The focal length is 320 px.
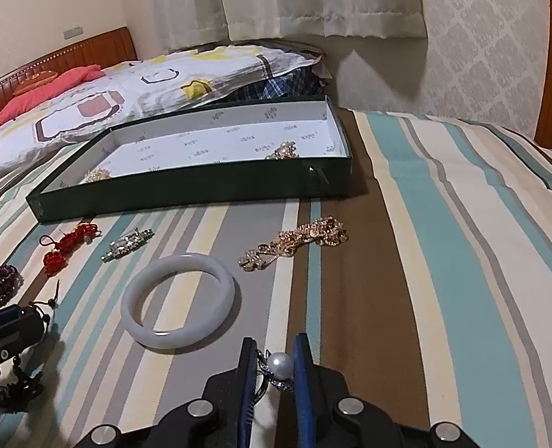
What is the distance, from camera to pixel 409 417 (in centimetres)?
10.7

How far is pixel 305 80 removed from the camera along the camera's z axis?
977mm

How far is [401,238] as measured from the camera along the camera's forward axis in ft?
0.662

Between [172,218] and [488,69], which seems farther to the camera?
[488,69]

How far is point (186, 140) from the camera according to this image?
406 mm

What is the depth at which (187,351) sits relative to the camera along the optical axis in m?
0.147

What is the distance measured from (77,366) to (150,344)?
50 mm

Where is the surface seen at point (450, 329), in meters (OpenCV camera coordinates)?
(0.092, 0.052, 0.140)

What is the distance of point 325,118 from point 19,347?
414mm

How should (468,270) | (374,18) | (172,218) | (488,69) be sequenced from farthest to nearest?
(374,18), (488,69), (172,218), (468,270)

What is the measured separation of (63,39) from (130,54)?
654 millimetres

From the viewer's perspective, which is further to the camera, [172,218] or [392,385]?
[172,218]

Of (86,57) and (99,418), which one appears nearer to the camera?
(99,418)

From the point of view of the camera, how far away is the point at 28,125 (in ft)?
2.292

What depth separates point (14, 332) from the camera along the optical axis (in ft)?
0.401

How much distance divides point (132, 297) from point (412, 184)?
238 mm

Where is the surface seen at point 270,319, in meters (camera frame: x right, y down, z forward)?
(-0.003, 0.050, 0.160)

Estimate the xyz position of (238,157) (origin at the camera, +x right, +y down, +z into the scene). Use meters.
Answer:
(-0.040, -0.072, 0.333)

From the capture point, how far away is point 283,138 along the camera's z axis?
36.6cm

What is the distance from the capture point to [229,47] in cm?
114.9

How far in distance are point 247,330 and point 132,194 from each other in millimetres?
173

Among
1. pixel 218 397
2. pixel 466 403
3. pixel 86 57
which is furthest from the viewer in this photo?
pixel 86 57

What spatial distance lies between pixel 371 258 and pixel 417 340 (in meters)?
0.063
